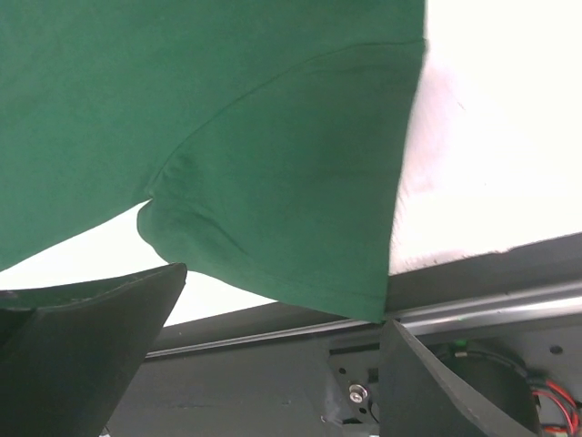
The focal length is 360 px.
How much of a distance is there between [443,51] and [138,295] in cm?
17.7

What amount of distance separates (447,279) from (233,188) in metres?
0.156

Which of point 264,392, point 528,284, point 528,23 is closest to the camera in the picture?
point 528,23

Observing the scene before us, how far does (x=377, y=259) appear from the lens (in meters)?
0.241

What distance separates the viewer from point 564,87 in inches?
6.68

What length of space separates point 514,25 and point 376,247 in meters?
0.136

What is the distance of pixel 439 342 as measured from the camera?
23.8 centimetres

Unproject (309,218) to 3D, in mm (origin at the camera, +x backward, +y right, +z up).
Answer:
(-248, 10, 1)

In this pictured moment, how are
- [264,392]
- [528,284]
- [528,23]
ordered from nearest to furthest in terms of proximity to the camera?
[528,23], [528,284], [264,392]

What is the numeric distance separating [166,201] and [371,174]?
158 millimetres

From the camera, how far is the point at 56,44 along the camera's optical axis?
0.252 metres

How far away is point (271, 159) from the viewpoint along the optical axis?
24.0cm

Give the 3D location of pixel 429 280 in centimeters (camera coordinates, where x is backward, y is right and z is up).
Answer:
(-23.5, 8.7, -3.9)

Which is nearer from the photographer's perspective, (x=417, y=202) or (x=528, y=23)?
(x=528, y=23)

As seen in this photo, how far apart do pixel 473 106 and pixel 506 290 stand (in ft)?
0.370

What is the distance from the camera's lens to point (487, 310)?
22.4 centimetres

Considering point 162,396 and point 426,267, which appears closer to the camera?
point 426,267

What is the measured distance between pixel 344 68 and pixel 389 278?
13.5 centimetres

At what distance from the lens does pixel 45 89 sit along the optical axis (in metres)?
0.274

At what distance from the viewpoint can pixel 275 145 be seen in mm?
235

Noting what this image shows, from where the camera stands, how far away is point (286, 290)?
280 millimetres

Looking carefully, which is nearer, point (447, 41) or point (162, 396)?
point (447, 41)

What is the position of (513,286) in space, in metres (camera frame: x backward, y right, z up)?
(-0.217, 0.130, -0.039)
